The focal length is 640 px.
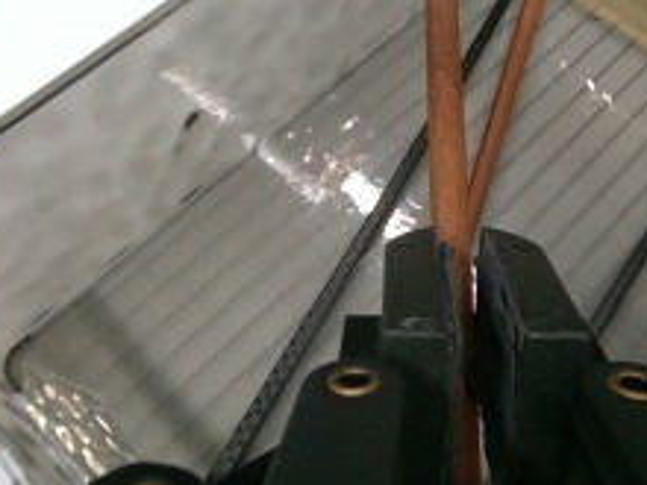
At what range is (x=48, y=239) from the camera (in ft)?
0.64

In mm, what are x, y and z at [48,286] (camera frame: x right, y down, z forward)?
(-84, 14, 207)

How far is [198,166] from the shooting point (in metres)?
0.22

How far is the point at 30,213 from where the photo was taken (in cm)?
18.2

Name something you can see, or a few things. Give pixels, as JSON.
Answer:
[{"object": "brown chopstick", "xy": [445, 86]}]

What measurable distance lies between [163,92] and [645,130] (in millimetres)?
162

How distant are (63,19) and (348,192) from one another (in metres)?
0.14

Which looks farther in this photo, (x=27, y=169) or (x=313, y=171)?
(x=313, y=171)

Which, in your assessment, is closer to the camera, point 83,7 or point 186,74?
point 186,74

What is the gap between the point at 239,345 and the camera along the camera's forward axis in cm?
20.5

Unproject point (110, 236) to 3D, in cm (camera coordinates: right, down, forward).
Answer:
(-6.7, -0.2, 21.1)

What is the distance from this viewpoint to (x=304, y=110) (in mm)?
235

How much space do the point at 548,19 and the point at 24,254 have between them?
0.654 feet

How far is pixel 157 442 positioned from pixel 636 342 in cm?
14.8

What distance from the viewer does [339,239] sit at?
0.21 meters

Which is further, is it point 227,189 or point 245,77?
point 227,189

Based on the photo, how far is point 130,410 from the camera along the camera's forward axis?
0.20 meters

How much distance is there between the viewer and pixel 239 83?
0.672ft
